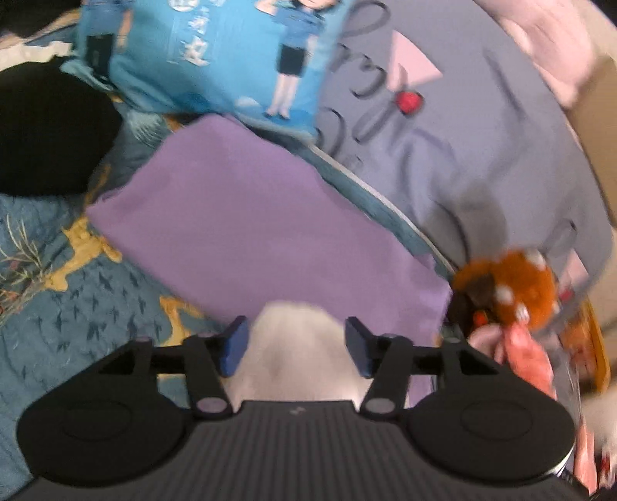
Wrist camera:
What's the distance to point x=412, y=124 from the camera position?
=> It's 16.0 inches away.
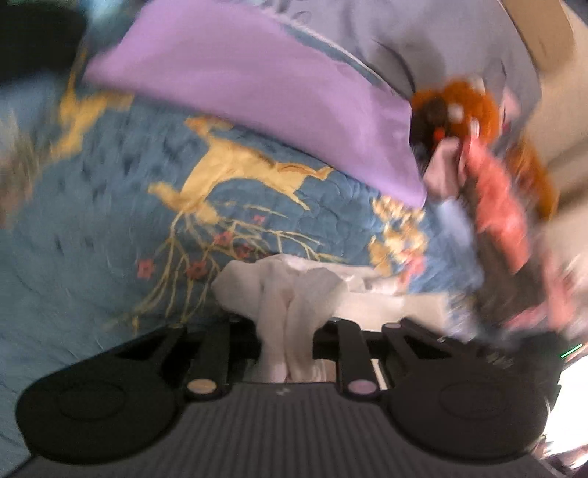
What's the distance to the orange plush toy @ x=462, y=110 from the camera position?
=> It's 14.6 inches away.
